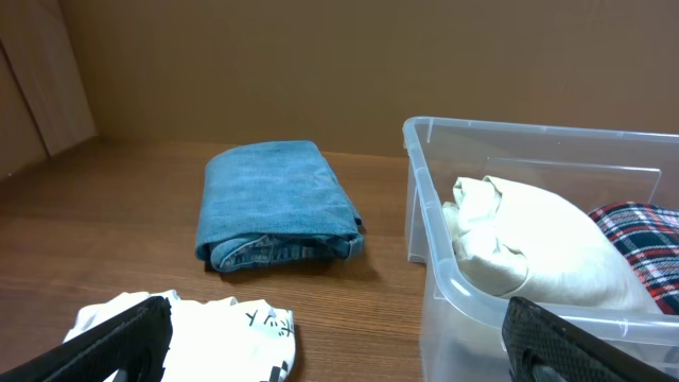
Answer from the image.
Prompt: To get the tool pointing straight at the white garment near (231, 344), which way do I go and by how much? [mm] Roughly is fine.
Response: Left 77 mm, then down 132 mm

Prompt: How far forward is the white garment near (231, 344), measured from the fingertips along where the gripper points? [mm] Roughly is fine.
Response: 100 mm

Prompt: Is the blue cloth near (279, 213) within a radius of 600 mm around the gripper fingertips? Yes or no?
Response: Yes

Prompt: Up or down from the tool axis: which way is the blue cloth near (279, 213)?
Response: Down

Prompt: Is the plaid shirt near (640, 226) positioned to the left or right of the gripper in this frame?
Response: Right

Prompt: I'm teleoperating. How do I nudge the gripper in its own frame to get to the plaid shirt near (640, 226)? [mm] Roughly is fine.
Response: Right 290 mm, then down 103 mm, then forward 212 mm

